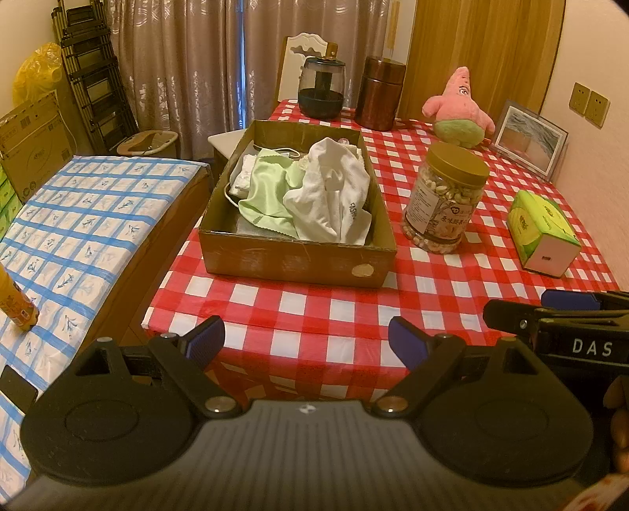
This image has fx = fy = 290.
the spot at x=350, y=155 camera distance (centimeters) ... 34.9
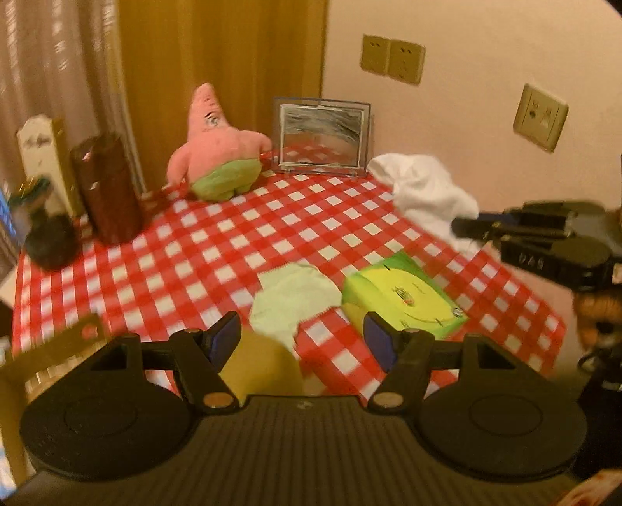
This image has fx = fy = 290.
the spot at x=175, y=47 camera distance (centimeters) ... 44.6
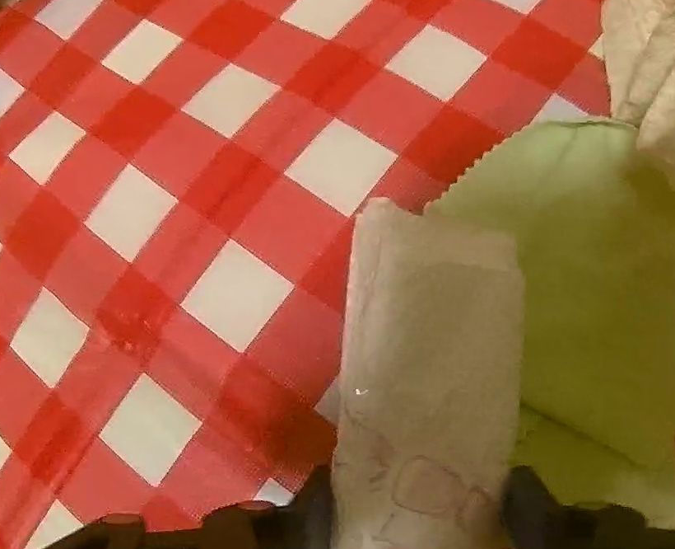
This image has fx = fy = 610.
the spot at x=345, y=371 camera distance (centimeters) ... 14.2
